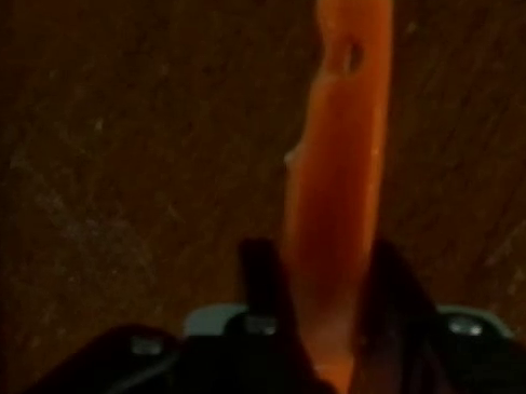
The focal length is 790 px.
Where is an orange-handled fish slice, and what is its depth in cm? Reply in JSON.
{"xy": [338, 155], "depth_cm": 15.2}
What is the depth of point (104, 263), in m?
0.254
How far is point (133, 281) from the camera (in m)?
0.253
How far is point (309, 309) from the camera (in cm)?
15.8
